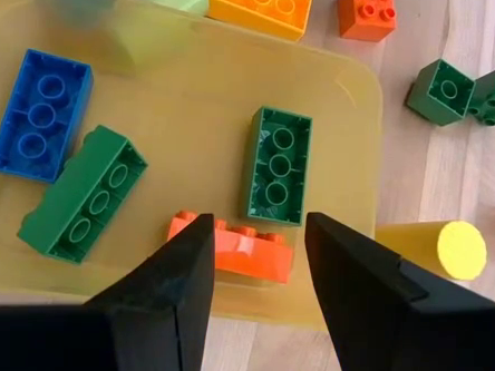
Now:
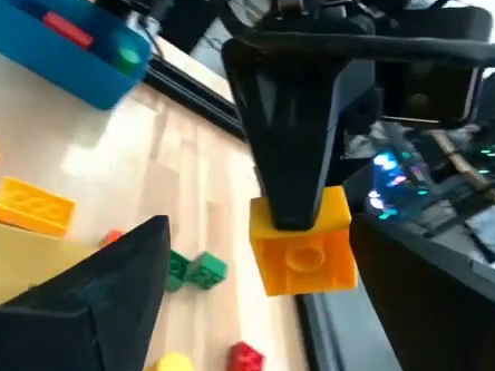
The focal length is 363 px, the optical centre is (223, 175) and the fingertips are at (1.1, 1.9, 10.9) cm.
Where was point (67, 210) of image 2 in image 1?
[301, 3]
